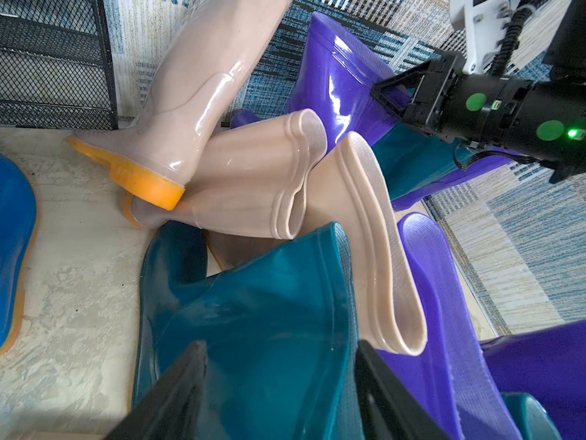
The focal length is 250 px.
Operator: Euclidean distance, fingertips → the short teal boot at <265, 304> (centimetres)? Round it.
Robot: 12 cm
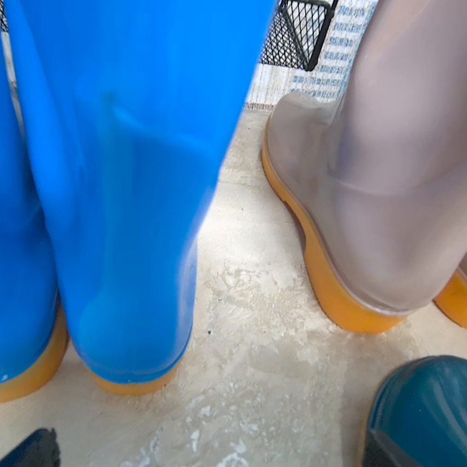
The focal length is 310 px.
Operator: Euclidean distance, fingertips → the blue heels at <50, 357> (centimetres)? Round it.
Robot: 10 cm
